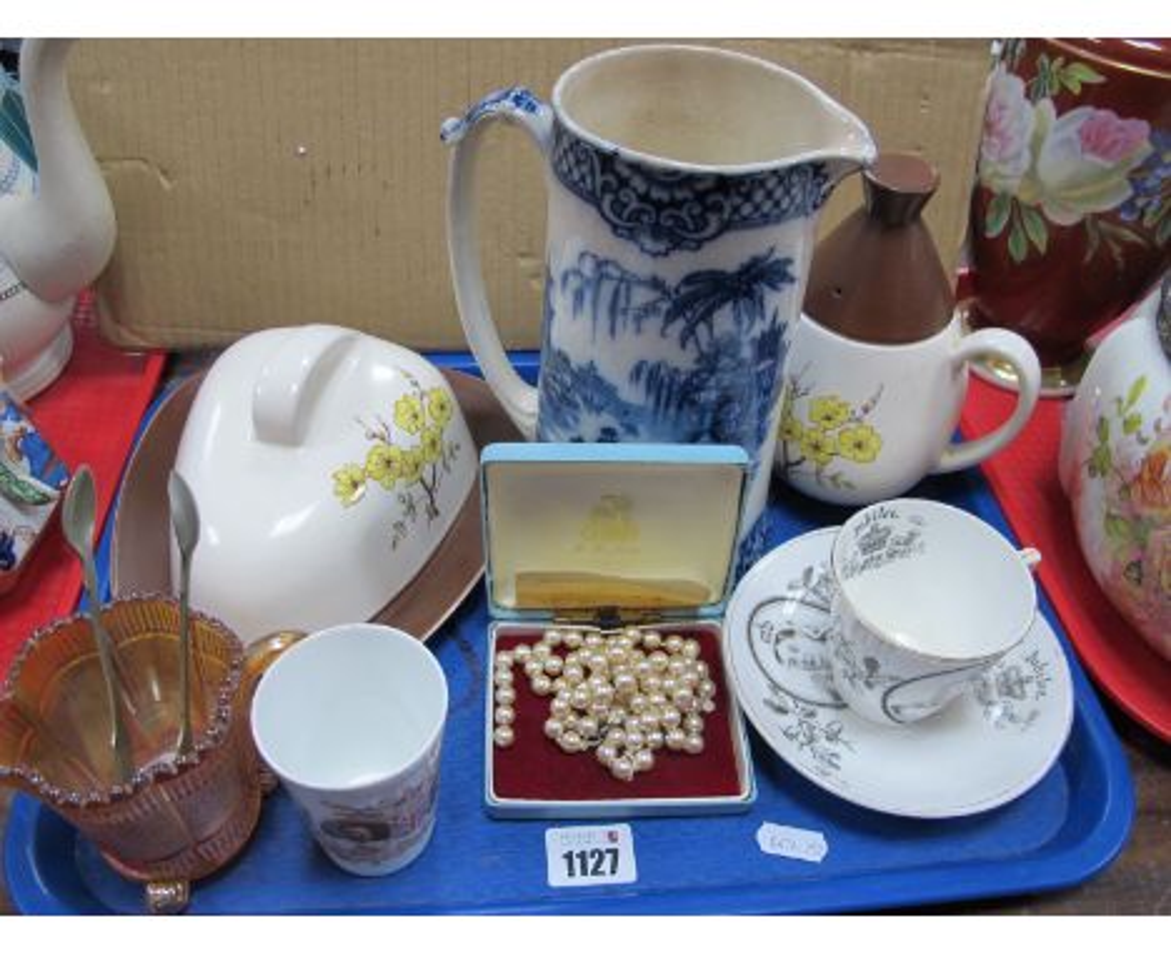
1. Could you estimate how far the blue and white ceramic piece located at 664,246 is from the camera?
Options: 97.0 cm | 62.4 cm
62.4 cm
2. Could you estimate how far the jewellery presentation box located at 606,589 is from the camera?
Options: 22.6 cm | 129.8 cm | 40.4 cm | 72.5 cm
72.5 cm
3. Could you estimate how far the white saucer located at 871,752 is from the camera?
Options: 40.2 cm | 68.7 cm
68.7 cm
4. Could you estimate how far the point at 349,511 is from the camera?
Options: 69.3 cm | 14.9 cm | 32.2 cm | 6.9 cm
69.3 cm
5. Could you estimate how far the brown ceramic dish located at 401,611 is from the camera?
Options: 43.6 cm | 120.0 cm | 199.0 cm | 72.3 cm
72.3 cm
